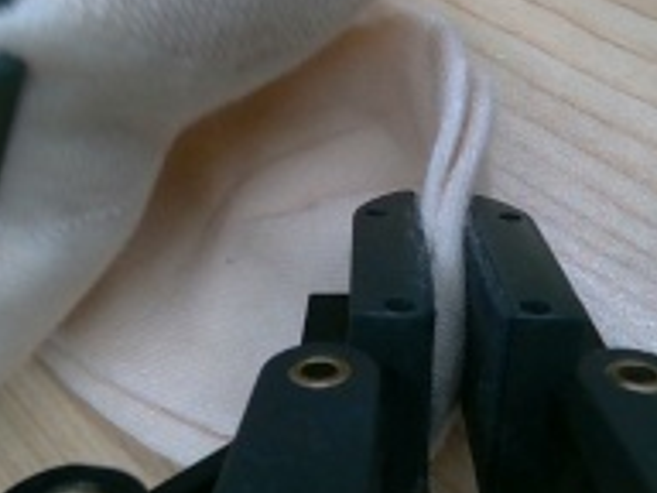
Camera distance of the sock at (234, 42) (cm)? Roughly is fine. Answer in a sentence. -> In this image, the depth of the sock at (234, 42) is roughly 8 cm.
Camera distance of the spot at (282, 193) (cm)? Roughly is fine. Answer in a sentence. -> In this image, the depth of the spot at (282, 193) is roughly 12 cm.
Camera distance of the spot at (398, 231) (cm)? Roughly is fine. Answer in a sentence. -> In this image, the depth of the spot at (398, 231) is roughly 9 cm.
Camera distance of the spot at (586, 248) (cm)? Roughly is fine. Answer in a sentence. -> In this image, the depth of the spot at (586, 248) is roughly 12 cm.
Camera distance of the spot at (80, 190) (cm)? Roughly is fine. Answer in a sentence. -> In this image, the depth of the spot at (80, 190) is roughly 8 cm.
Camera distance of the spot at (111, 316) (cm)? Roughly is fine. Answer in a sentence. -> In this image, the depth of the spot at (111, 316) is roughly 11 cm.
